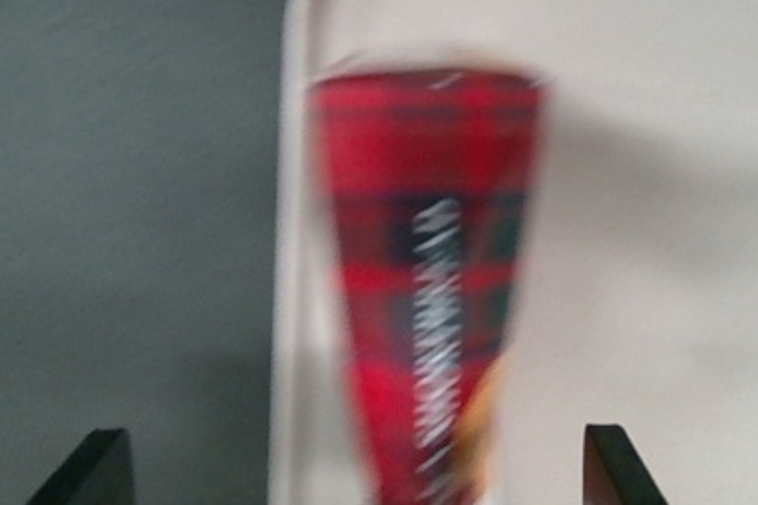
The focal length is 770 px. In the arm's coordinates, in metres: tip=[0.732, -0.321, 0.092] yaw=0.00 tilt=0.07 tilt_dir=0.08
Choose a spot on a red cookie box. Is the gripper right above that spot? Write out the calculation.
Red cookie box: pixel (432, 356)
Going straight down, the gripper lands at: (352, 434)
Error right in the picture ≈ 0.015 m
Error up in the picture ≈ 0.023 m
Picture right, in the arm's axes = (cos(yaw), sin(yaw)) = (cos(0.00), sin(0.00)) = (1.000, 0.000)
Picture up, in the arm's axes = (-sin(yaw), cos(yaw)) = (0.000, 1.000)
Move = error right × picture right + error up × picture up = 0.015 × (1.000, 0.000) + 0.023 × (0.000, 1.000) = (0.015, 0.023) m
Target = tip + move = (0.732, -0.321) + (0.015, 0.023) = (0.747, -0.298) m
Length of the move = √(0.015² + 0.023²) = 0.027 m
Lined up (within 0.02 m)? 0.027 ≥ 0.02, so no
